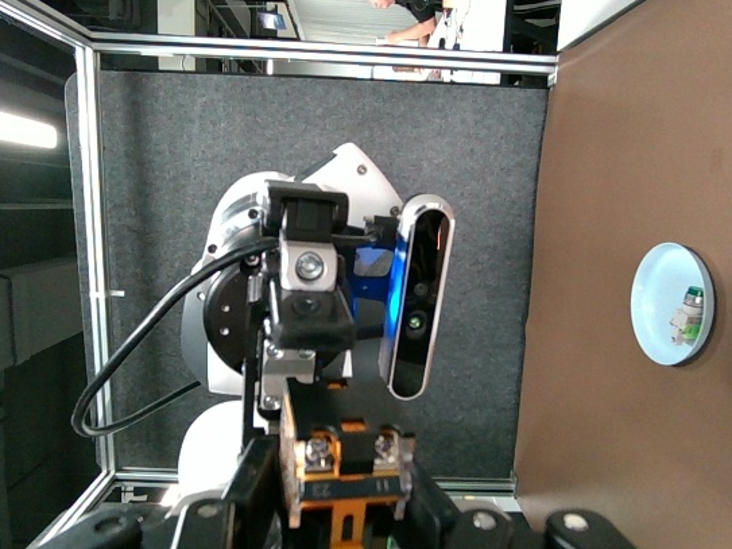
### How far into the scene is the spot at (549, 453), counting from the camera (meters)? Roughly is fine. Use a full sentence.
From the look of it, the spot at (549, 453) is 1.2 meters from the camera.

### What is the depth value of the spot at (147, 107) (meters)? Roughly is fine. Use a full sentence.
The photo places the spot at (147, 107) at a depth of 1.4 meters.

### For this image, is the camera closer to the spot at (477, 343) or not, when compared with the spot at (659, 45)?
No.

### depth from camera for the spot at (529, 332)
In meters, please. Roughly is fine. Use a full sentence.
The camera depth at the spot at (529, 332) is 1.4 meters.

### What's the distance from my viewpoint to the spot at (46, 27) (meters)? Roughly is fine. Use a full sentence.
From the look of it, the spot at (46, 27) is 1.1 meters from the camera.

